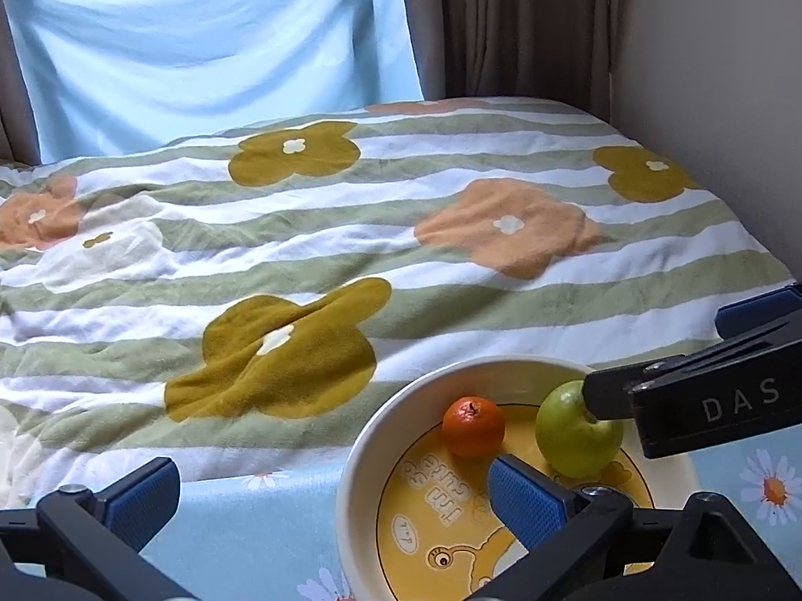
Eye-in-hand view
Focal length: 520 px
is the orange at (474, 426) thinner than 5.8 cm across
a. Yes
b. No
a
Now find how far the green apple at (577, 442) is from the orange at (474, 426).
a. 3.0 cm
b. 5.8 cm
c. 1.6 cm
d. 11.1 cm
b
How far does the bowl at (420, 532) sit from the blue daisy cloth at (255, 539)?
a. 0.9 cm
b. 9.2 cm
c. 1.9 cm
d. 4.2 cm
b
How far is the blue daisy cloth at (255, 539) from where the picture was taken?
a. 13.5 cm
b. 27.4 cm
b
